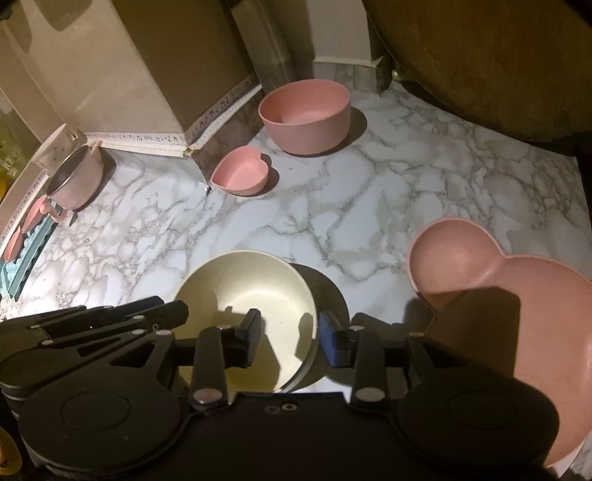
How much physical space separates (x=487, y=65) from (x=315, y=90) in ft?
0.777

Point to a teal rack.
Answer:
(26, 255)

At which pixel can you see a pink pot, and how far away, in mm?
(76,178), 361 mm

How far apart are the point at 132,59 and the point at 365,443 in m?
0.332

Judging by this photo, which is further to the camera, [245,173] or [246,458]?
[245,173]

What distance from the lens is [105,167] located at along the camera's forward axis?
1.484 ft

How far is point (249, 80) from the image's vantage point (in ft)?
1.107

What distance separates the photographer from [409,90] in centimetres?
36.3

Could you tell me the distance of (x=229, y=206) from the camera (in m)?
0.313

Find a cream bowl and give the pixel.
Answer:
(244, 292)

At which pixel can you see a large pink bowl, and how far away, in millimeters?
(305, 115), 357 millimeters

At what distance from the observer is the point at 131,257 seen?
0.315 m

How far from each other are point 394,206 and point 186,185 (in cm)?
26.8

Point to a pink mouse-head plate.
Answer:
(518,307)

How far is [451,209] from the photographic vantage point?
0.816ft

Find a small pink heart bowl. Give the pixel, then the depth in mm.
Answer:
(241, 174), 333 mm

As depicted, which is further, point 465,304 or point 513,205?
point 513,205

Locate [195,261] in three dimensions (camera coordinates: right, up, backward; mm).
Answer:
(-103, -11, -286)

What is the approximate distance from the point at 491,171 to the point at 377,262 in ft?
0.648

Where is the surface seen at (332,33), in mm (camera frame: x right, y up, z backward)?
(62, 321, -311)

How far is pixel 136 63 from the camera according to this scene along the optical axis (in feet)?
0.662

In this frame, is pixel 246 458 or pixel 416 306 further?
pixel 416 306

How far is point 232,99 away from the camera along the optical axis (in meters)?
0.327
